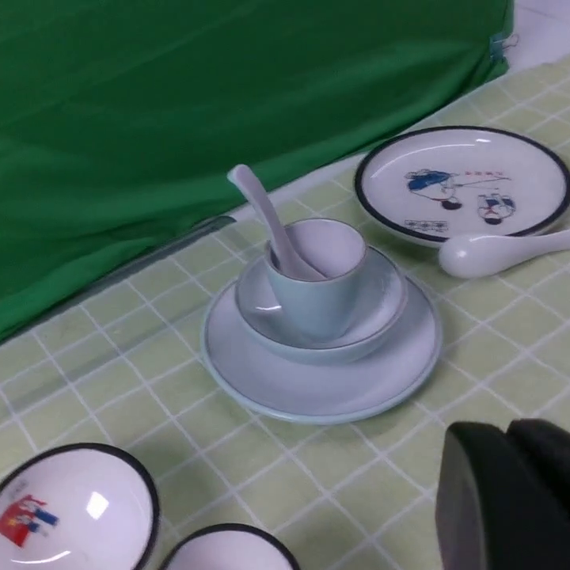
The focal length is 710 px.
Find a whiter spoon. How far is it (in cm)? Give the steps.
Position in the image: (241, 175)
Edges: (232, 169), (307, 280)
Apparent size = √((307 - 232)² + (280 - 169)²) = 134 px
Physical size ≈ 9.7 cm
Distance from the camera = focal length · physical size / apparent size = 710 · 9.7 / 134 = 51.4 cm
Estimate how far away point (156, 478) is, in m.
0.49
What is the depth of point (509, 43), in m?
0.89
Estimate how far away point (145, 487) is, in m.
0.43
